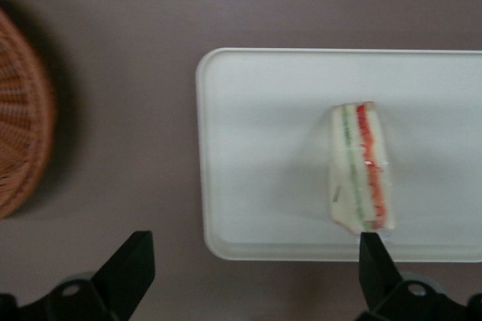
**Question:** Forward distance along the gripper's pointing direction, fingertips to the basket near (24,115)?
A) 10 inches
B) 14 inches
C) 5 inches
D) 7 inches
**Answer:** A)

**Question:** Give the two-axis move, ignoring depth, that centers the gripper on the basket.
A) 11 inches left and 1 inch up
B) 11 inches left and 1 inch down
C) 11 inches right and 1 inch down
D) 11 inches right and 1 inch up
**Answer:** A)

